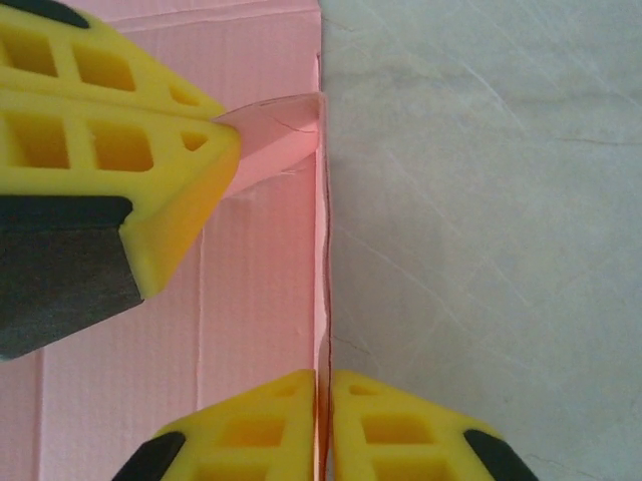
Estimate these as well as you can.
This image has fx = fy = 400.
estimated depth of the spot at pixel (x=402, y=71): 12.0 cm
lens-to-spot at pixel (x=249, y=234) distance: 12.6 cm
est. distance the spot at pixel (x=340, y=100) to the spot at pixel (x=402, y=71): 2.1 cm
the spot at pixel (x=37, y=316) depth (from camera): 7.2 cm
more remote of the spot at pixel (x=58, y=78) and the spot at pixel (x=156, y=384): The spot at pixel (x=156, y=384)
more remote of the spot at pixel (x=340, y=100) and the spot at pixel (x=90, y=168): The spot at pixel (x=340, y=100)
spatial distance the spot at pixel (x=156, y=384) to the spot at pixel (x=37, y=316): 6.6 cm
